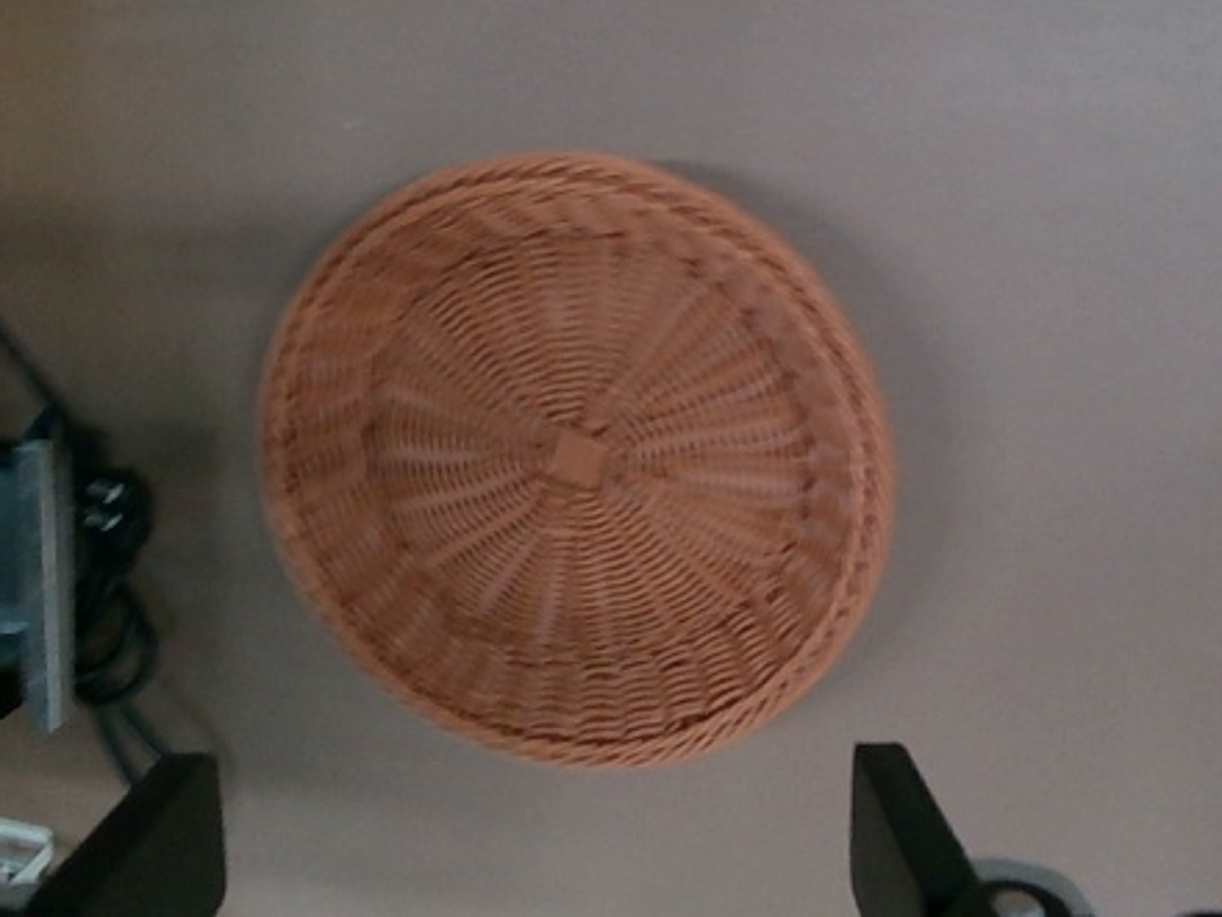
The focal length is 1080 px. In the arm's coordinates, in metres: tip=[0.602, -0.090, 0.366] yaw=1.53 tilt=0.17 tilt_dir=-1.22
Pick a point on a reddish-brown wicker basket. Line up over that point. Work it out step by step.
Reddish-brown wicker basket: at (579, 437)
Going straight down, the gripper lands at: (767, 341)
Gap right in the image ≈ -0.090 m
Gap up in the image ≈ -0.050 m
Image right, in the arm's axes = (cos(yaw), sin(yaw)) = (cos(1.53), sin(1.53)) = (0.041, 0.999)
Image up, in the arm's axes = (-sin(yaw), cos(yaw)) = (-0.999, 0.041)
Move = gap right * image right + gap up * image up = -0.090 * (0.041, 0.999) + (-0.050) * (-0.999, 0.041) = (0.046, -0.092) m
Target = tip + move = (0.602, -0.090) + (0.046, -0.092) = (0.648, -0.182) m
Distance to move = sqrt(0.046^2 + (-0.092)^2) = 0.103 m
Lined up already (within 0.02 m)? 0.103 >= 0.02, so no
